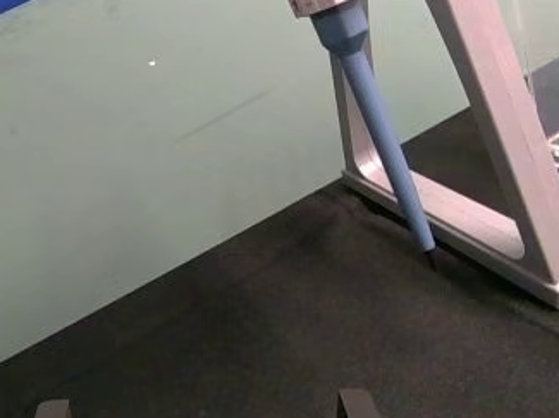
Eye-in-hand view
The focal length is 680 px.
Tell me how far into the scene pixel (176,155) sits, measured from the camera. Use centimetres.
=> 74.9 cm
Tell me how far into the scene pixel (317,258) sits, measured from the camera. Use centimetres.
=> 40.7 cm
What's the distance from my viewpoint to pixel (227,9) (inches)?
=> 28.0 in
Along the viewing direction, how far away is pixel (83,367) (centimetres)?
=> 39.0 cm
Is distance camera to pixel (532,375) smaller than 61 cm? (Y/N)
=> Y
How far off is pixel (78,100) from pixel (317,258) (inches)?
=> 14.8 in
